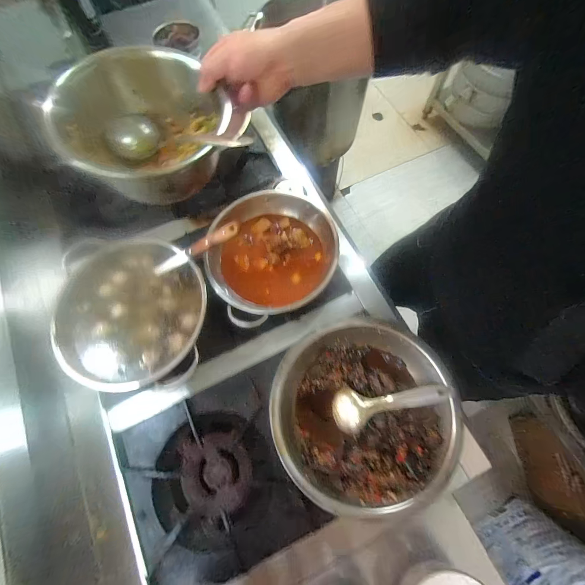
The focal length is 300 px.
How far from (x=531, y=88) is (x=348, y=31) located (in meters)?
0.265

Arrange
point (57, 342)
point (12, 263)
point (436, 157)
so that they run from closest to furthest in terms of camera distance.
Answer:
point (57, 342) < point (12, 263) < point (436, 157)

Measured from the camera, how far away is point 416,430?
1.640 feet

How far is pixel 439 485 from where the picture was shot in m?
0.435

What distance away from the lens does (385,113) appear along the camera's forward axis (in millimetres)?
1743

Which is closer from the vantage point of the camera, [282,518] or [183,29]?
[282,518]

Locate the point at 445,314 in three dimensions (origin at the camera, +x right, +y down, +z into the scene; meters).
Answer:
(0.340, 0.049, 0.667)

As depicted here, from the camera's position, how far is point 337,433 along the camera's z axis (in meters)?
0.520

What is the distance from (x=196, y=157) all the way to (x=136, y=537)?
63.0cm

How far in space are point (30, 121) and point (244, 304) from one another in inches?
25.39

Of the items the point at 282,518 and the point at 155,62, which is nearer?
the point at 155,62

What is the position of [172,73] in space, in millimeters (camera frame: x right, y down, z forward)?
(-178, -326, 445)

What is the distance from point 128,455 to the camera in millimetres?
555

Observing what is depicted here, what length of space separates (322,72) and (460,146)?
1657 millimetres

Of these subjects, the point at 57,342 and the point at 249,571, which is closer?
the point at 249,571

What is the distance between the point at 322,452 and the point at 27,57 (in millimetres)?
931

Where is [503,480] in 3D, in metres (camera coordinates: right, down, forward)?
(0.845, 0.753, 1.198)

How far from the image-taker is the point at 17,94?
622 mm

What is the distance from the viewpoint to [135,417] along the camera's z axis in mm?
578

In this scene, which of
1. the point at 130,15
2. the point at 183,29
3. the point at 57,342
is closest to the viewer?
the point at 57,342

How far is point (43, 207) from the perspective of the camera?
0.739 meters

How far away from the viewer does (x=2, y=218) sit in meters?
0.702

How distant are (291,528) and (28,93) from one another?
0.991 metres
